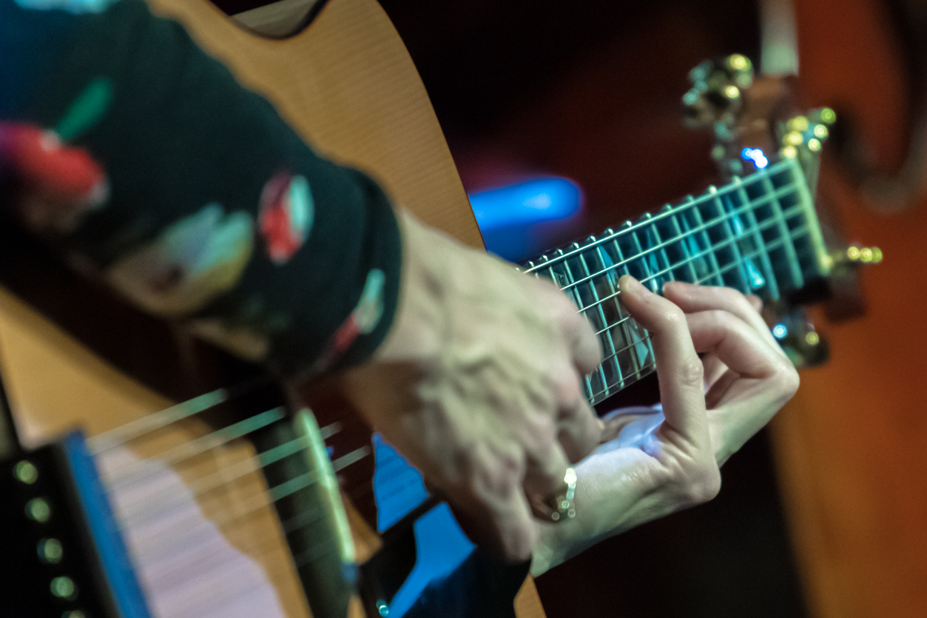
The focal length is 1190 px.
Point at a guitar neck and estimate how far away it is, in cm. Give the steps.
Location: (692, 250)
Endpoints: (581, 308), (811, 205)
Apparent size = sqrt((811 - 581)**2 + (308 - 205)**2) = 252 px
Real size ~ 9.7 cm
Depth = focal length * real size / apparent size = 1190 * 9.7 / 252 = 45.8 cm
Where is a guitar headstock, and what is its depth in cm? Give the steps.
Location: (759, 146)
Endpoints: (732, 55), (826, 358)
Apparent size = sqrt((826 - 732)**2 + (358 - 55)**2) = 317 px
Real size ~ 13.5 cm
Depth = focal length * real size / apparent size = 1190 * 13.5 / 317 = 50.7 cm
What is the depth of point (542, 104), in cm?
68.0
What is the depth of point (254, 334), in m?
0.28
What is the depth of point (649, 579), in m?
0.71
